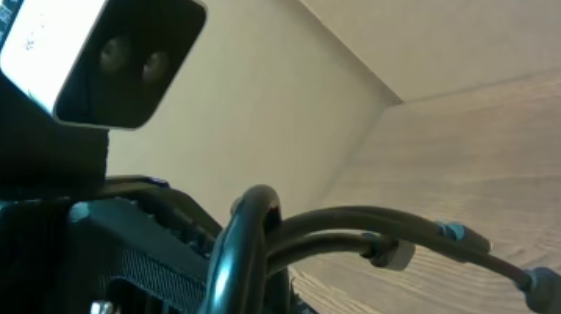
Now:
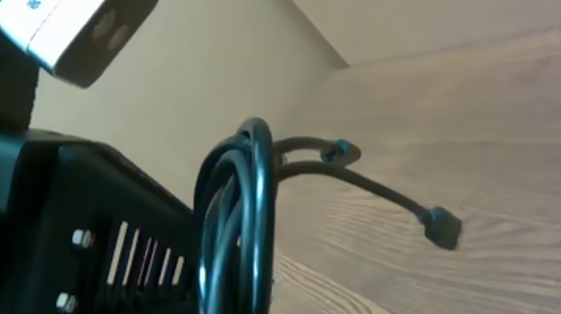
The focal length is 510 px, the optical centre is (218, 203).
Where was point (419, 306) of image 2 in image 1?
out of view
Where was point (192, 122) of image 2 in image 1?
[249, 167]
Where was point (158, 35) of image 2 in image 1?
[212, 86]
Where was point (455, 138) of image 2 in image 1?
[523, 173]
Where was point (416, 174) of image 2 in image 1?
[484, 211]
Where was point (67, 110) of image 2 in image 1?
[129, 162]
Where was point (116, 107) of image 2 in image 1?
[175, 157]
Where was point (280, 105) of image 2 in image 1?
[335, 145]
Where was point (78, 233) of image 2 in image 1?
moved
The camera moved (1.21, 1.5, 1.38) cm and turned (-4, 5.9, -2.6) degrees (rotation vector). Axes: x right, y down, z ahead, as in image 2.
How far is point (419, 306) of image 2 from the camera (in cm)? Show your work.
In image 1: out of view, so can't triangulate
Depth by eye ≈ 46.6 cm
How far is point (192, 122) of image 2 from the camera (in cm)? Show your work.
In image 1: (249, 167)
Lens distortion: small
Corrected for the turn = (249, 167) rotated by (4, -5.9, 2.6) degrees = (199, 131)
Disparity in y = 131 − 122 = 9 px, too small to triangulate
Depth by eye ≈ 95.1 cm
